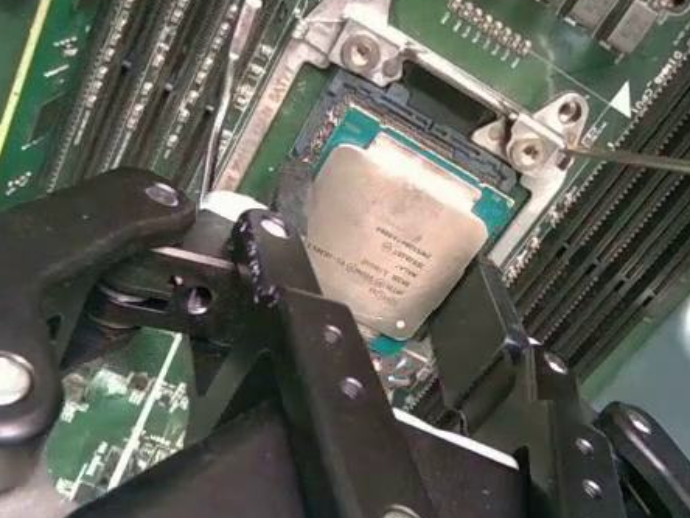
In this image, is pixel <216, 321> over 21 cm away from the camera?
no
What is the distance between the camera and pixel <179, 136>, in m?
The camera is 0.149 m from pixel <179, 136>.
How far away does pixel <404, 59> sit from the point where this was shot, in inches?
I'd say 5.6 in.
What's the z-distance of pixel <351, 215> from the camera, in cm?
About 14.1 cm.
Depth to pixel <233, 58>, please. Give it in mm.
Around 142 mm.
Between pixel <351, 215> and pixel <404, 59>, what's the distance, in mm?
They're about 38 mm apart.
